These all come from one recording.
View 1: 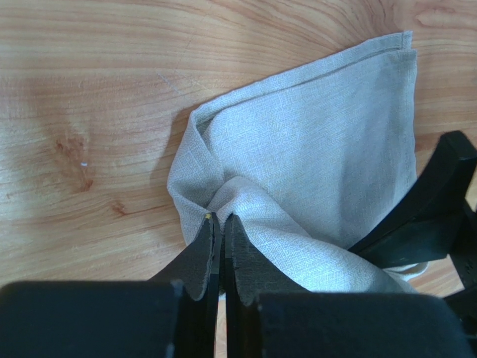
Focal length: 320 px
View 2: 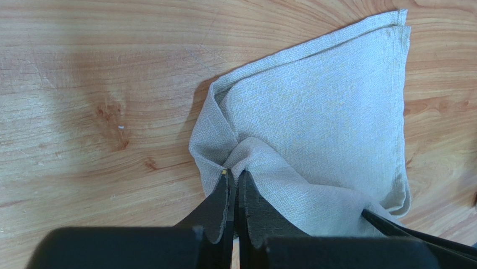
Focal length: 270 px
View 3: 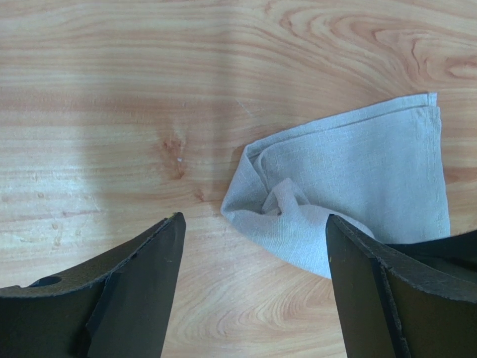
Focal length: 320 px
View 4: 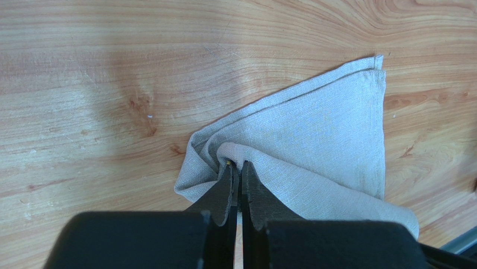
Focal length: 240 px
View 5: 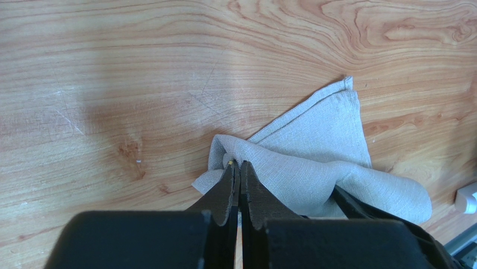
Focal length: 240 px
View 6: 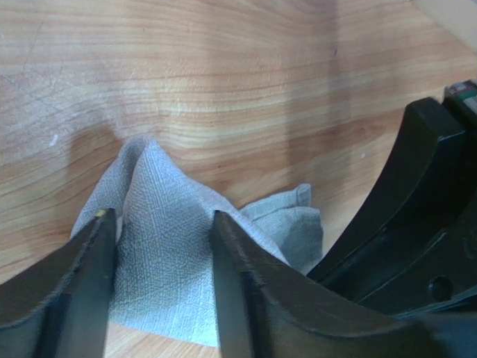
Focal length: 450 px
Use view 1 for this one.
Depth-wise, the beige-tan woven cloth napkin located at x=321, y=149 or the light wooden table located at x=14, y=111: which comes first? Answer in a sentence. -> Of the beige-tan woven cloth napkin located at x=321, y=149 and the light wooden table located at x=14, y=111, the one in front from the camera's view is the light wooden table.
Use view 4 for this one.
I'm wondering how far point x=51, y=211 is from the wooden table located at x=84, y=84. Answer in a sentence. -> The distance from the wooden table located at x=84, y=84 to point x=51, y=211 is 2.9 inches.
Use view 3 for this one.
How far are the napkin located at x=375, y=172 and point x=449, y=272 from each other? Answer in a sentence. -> The napkin located at x=375, y=172 and point x=449, y=272 are 3.7 inches apart.
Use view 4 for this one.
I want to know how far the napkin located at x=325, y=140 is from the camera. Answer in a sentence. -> From where the picture was taken, the napkin located at x=325, y=140 is about 8.1 inches away.
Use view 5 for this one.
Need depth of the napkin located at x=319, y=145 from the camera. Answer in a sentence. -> The napkin located at x=319, y=145 has a depth from the camera of 8.6 inches.
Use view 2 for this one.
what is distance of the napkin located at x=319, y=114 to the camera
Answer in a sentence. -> The napkin located at x=319, y=114 lies at roughly 7.9 inches from the camera.
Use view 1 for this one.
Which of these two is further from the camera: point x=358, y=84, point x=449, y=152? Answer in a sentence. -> Out of point x=358, y=84 and point x=449, y=152, the one further from the camera is point x=358, y=84.
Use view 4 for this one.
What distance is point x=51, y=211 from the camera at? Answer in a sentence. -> Looking through the camera, point x=51, y=211 is about 5.3 inches away.
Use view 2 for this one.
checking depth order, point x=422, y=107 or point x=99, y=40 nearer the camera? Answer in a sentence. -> Weighing point x=422, y=107 against point x=99, y=40 for camera distance, the nearer is point x=99, y=40.
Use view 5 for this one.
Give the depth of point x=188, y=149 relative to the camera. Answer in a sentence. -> Measured from the camera, point x=188, y=149 is 6.4 inches away.
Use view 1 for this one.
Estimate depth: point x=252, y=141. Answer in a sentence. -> Measured from the camera, point x=252, y=141 is 7.1 inches away.
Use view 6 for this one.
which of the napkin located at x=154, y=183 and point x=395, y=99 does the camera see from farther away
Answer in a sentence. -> Measured from the camera, the farther of the napkin located at x=154, y=183 and point x=395, y=99 is point x=395, y=99.
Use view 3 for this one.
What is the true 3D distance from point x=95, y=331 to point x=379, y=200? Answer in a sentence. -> A straight line from point x=95, y=331 to point x=379, y=200 would be 9.4 inches long.
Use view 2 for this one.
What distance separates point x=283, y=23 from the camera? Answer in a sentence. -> Measured from the camera, point x=283, y=23 is 6.6 inches away.
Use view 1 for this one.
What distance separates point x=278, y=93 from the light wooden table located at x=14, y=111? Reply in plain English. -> Straight-line distance, point x=278, y=93 to the light wooden table located at x=14, y=111: 5.0 inches.
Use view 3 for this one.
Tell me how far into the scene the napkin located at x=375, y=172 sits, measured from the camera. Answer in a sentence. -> Along the camera's viewing axis, the napkin located at x=375, y=172 is 9.9 inches out.
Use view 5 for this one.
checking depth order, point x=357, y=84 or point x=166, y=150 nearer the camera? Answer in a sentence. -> Comparing how far point x=357, y=84 and point x=166, y=150 are from the camera, the nearer is point x=166, y=150.
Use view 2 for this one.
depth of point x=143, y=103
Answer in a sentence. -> Point x=143, y=103 is at a depth of 5.6 inches.
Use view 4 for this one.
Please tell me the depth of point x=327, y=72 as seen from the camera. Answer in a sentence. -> Along the camera's viewing axis, point x=327, y=72 is 7.5 inches out.
